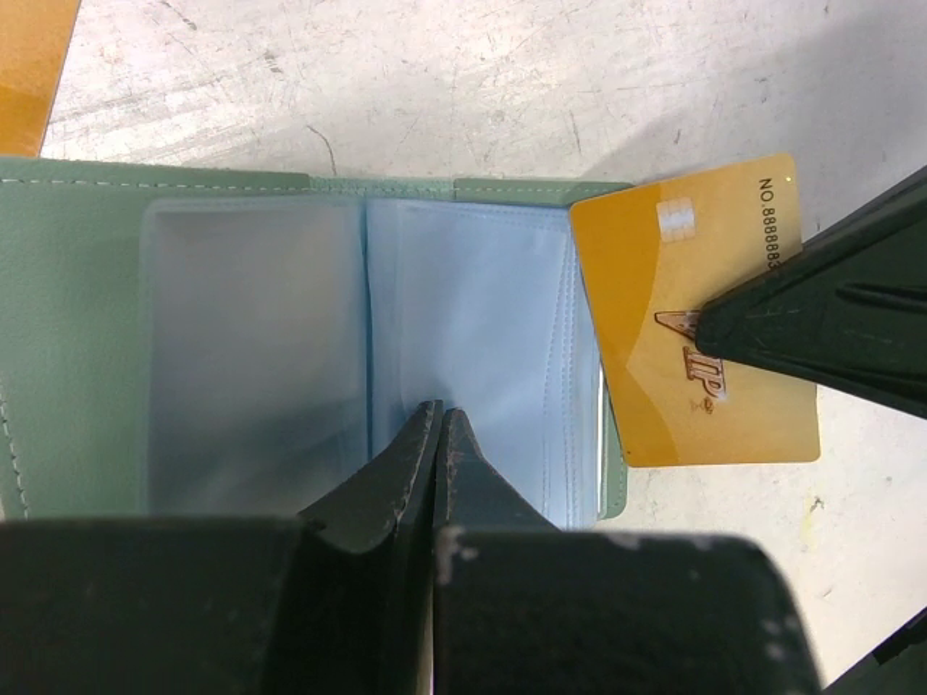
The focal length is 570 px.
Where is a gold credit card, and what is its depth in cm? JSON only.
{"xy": [661, 246], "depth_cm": 14.8}
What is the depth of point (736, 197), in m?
0.14
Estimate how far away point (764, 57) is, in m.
0.17
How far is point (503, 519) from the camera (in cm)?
7.7
